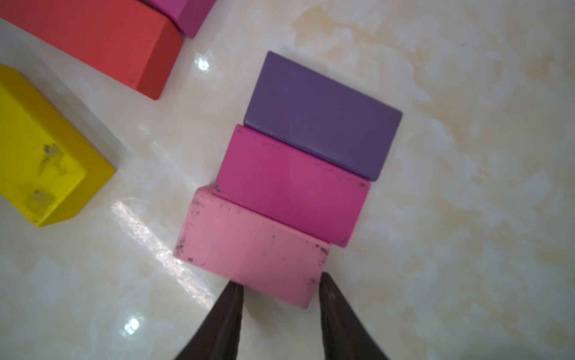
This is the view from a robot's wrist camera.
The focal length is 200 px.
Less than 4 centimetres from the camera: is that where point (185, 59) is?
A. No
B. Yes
A
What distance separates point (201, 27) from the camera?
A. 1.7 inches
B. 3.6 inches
B
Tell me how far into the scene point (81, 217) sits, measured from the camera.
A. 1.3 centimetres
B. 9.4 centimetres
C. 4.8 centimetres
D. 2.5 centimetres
B
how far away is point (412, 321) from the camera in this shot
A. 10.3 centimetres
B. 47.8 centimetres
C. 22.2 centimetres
A
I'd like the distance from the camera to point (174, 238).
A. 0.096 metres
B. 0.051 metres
A
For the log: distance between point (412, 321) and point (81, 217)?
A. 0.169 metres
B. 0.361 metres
A
